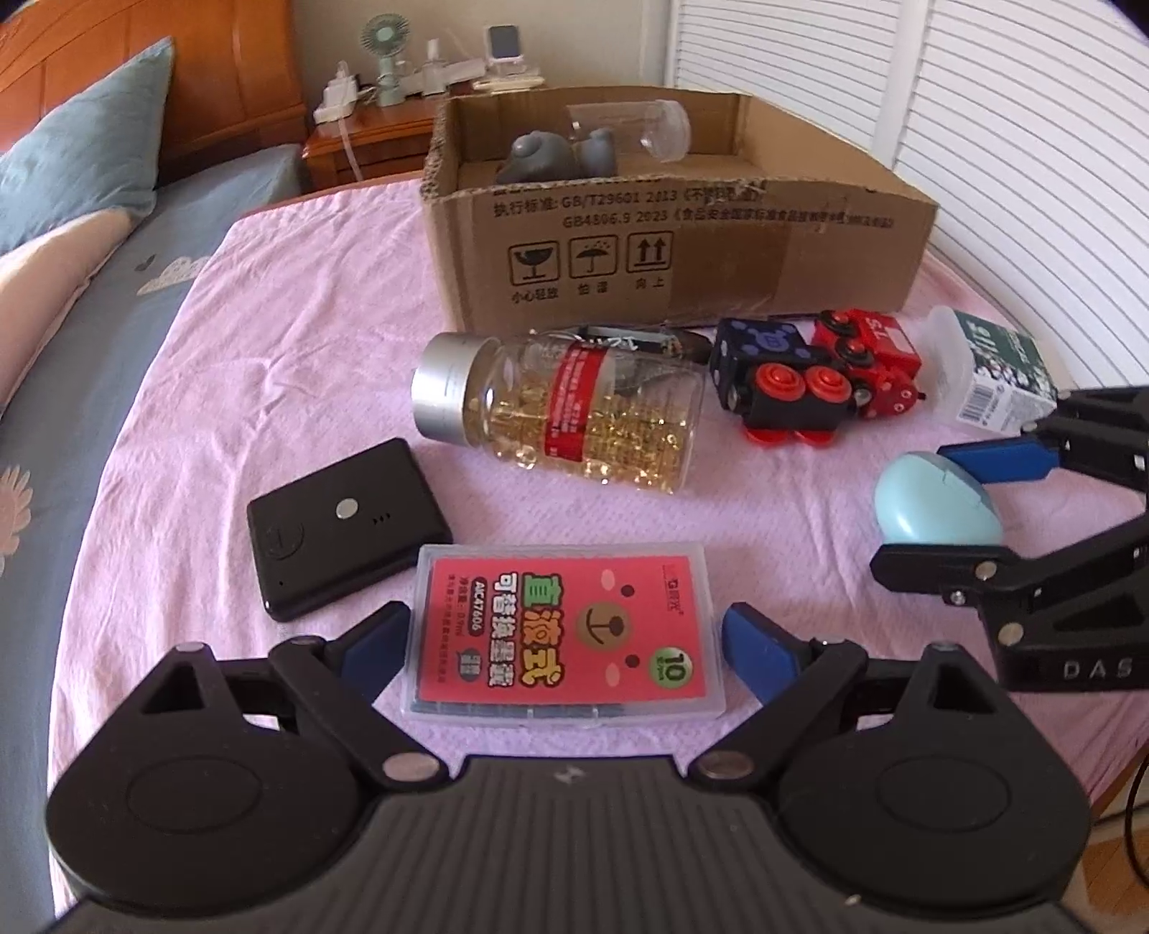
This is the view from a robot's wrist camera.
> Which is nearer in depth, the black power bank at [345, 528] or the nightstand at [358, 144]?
the black power bank
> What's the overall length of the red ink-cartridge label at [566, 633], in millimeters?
80 mm
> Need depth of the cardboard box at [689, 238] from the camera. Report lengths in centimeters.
20.3 cm
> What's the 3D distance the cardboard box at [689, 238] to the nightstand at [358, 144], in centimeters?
78.6 cm
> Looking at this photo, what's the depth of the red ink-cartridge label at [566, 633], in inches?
5.7 in
